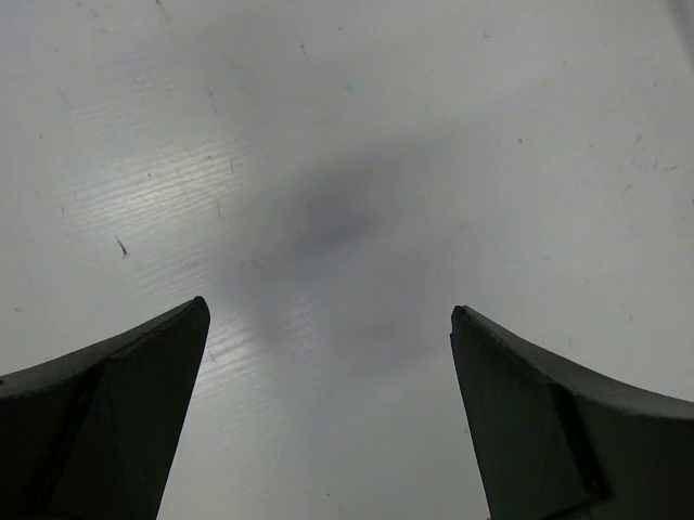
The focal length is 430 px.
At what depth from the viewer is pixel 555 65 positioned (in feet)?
0.993

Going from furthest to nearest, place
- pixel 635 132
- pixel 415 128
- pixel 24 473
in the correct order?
pixel 635 132 → pixel 415 128 → pixel 24 473

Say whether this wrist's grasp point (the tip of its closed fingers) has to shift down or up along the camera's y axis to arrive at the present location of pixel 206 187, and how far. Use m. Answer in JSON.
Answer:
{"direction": "up", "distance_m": 0.065}

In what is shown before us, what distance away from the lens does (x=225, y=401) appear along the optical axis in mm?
287

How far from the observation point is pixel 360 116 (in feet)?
0.915

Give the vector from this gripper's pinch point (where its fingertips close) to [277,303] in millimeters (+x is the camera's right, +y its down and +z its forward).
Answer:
(-40, 10, 136)

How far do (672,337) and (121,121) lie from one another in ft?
1.496

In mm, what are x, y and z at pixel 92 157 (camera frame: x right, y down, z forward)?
(-150, -62, 249)

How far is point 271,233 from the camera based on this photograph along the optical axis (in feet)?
0.911

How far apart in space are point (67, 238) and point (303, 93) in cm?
16.9

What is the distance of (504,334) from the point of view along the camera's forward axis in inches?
4.43

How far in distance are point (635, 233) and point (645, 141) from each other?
72mm

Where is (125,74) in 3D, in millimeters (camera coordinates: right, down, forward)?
(-129, -111, 246)

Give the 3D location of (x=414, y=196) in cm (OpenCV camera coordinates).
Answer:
(4.8, -4.6, 29.5)

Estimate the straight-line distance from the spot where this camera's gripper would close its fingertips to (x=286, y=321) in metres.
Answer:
0.145

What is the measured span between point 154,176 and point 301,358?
0.497ft

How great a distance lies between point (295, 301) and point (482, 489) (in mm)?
223

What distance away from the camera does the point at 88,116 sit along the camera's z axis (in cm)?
24.5

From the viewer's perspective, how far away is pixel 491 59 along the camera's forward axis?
0.958ft

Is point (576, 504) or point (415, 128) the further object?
point (415, 128)

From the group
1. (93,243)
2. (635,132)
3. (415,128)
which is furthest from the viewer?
(635,132)

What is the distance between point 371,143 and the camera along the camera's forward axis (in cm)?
28.3

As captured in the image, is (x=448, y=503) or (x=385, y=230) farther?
(x=448, y=503)

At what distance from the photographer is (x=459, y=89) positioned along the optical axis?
29.0cm

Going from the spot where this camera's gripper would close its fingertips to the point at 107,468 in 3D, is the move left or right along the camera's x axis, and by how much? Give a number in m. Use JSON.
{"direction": "left", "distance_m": 0.044}

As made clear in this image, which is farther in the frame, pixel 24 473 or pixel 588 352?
pixel 588 352

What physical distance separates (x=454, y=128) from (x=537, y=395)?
24.6 centimetres
